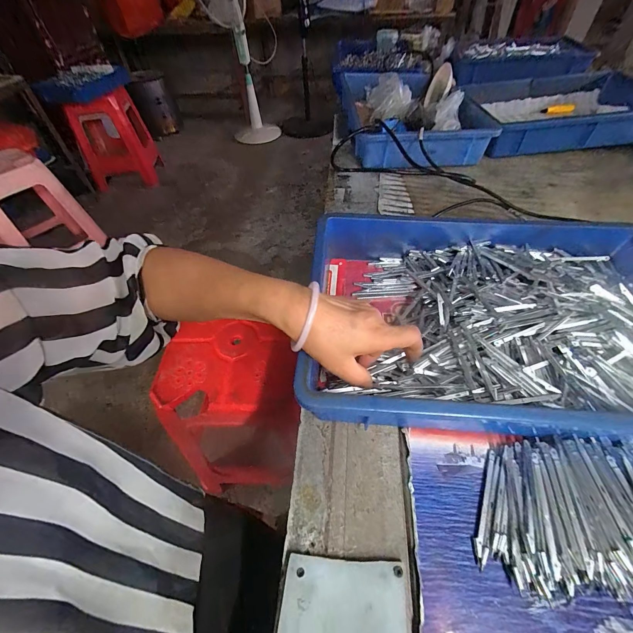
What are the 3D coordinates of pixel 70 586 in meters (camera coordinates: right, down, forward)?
(-0.157, 0.172, 0.196)

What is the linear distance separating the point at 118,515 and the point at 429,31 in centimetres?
152.0

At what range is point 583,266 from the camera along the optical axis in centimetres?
41.7

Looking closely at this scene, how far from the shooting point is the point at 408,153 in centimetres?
64.1

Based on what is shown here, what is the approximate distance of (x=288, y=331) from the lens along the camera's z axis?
26.4 cm

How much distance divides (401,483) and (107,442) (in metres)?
0.26

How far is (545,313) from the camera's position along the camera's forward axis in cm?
34.2

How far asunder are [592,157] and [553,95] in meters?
0.28

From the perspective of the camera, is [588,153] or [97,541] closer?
[97,541]

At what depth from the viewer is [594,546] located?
23.3cm

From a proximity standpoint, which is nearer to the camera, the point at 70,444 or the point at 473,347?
the point at 70,444

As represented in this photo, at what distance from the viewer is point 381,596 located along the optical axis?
9.18 inches

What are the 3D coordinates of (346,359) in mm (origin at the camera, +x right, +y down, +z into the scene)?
(27, 39, 276)

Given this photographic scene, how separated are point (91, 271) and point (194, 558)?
0.952 ft

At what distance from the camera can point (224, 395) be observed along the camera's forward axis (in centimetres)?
52.7

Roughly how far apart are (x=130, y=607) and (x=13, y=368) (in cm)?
20.2

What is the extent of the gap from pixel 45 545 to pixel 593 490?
40.4cm

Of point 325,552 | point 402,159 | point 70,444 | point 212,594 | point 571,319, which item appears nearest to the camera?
point 70,444

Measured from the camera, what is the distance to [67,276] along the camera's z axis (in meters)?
0.25

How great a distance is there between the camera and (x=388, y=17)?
74.02 inches

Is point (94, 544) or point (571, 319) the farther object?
point (571, 319)

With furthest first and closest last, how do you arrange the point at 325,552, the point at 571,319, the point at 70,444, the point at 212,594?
the point at 571,319 → the point at 212,594 → the point at 325,552 → the point at 70,444

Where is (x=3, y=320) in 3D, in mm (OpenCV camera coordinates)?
(-200, 3, 196)
